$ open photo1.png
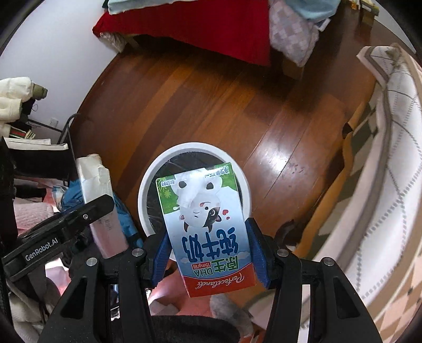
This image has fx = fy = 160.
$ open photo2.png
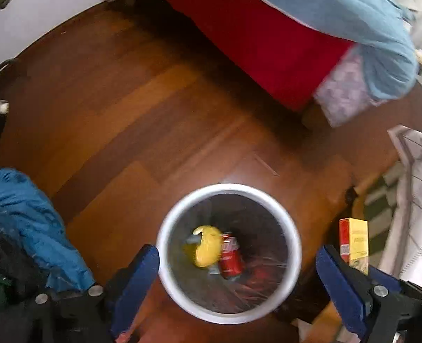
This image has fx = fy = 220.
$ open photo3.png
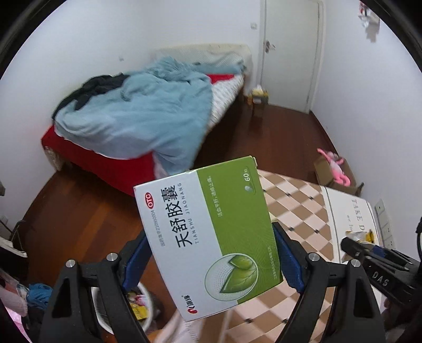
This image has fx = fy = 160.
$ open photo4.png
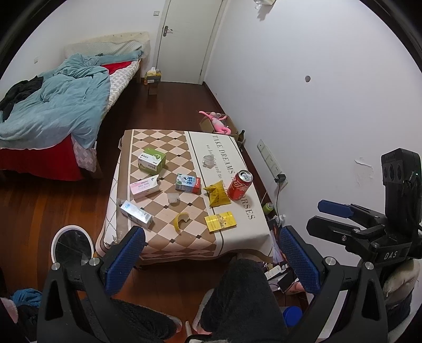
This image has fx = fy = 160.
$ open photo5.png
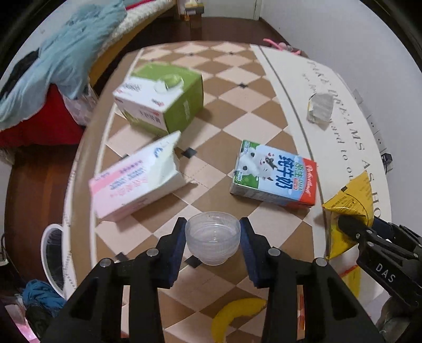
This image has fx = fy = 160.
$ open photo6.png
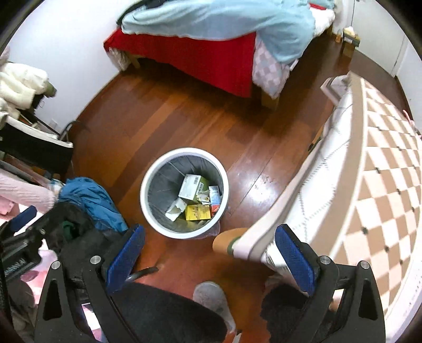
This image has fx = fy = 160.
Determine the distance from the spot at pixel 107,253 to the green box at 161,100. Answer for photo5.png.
18.0 centimeters
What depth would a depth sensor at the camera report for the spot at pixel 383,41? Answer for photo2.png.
32.2 centimeters
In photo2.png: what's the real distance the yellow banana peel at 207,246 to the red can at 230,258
6.7 centimeters
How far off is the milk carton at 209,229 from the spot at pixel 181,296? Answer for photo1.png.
67.3 centimeters
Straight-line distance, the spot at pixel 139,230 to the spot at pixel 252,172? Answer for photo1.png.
54.3 centimeters
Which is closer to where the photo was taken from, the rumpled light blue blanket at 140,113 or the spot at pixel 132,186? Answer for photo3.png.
the rumpled light blue blanket at 140,113
